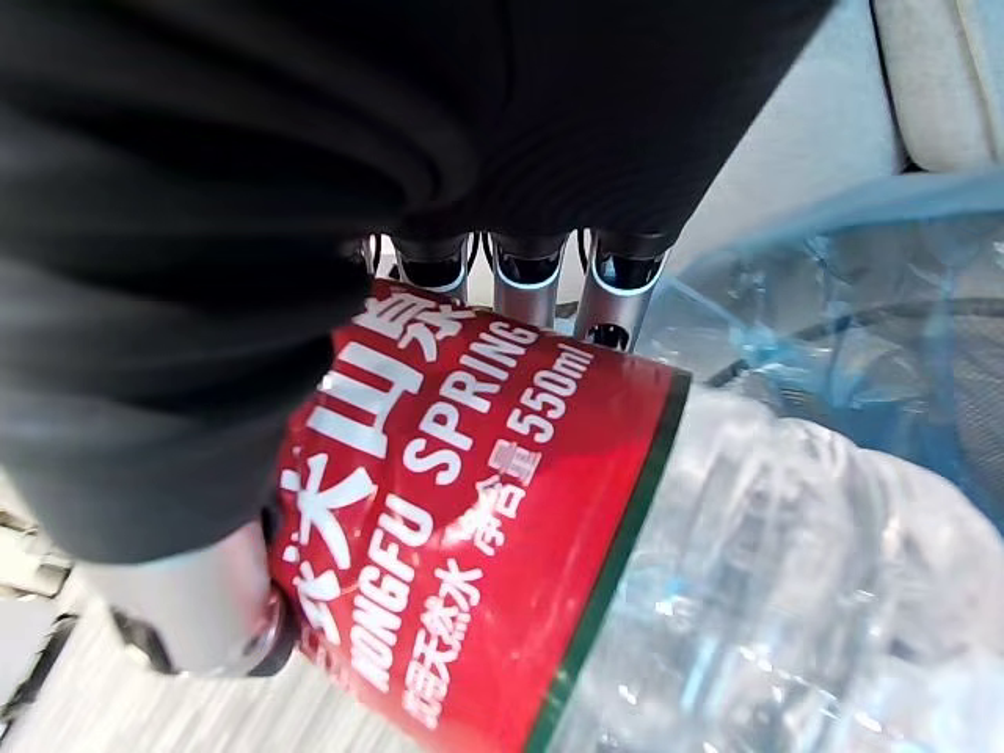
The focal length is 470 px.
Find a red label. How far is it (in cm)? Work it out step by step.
Pixel: (465, 451)
Opposite edges: (363, 700), (516, 324)
Span in the image = sqrt((516 - 363)^2 + (700 - 324)^2) = 406 px
Actual span: about 7.4 cm
Distance = focal length * actual span / span in the image = 470 * 7.4 / 406 = 8.6 cm
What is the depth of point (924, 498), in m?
0.076
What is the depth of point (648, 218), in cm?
8.3
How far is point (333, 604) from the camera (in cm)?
8.0
